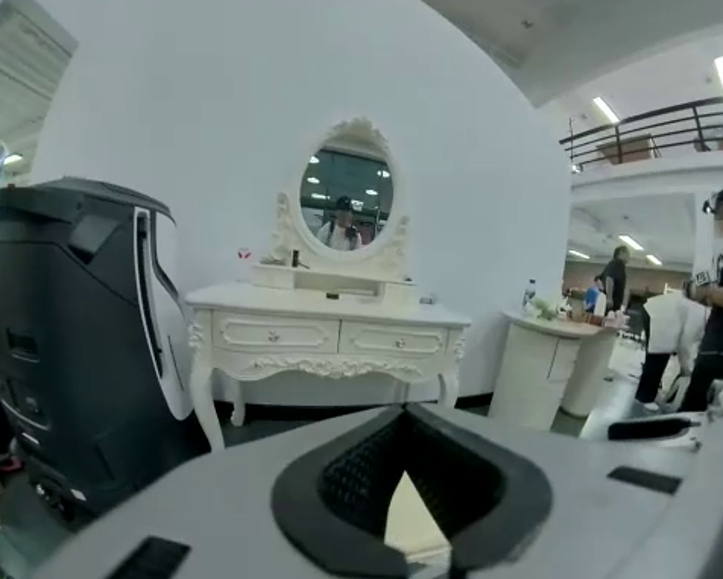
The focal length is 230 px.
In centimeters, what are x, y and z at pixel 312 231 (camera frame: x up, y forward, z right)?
(26.4, 103.7, -22.9)

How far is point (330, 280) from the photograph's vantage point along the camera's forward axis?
0.982 meters

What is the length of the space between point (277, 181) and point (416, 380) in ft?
3.215

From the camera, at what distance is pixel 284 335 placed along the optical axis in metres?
0.682

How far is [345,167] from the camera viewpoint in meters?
1.040

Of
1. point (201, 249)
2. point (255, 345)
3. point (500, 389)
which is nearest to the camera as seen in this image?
point (255, 345)

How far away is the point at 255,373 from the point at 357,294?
0.523 metres

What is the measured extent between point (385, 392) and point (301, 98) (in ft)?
5.140

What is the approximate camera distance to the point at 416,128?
1.010m

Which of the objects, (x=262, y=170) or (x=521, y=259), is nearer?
(x=262, y=170)

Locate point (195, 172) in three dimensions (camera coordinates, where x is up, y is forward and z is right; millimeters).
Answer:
(484, 812, -706)

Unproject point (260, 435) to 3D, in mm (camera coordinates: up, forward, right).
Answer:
(-732, 1019, -531)

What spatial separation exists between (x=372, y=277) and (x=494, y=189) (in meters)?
0.913

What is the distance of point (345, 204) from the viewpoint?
1076 millimetres

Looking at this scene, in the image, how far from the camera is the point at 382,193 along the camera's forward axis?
3.583 feet

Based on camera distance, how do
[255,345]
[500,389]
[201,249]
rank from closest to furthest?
1. [255,345]
2. [201,249]
3. [500,389]

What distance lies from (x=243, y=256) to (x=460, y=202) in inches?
42.64

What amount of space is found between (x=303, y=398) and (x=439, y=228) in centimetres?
115.5

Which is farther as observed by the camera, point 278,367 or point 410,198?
point 410,198

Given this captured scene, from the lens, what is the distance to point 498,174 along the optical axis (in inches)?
44.97

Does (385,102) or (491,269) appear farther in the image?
(491,269)

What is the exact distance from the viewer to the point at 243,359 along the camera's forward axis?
663 mm

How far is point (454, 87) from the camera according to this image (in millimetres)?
1010
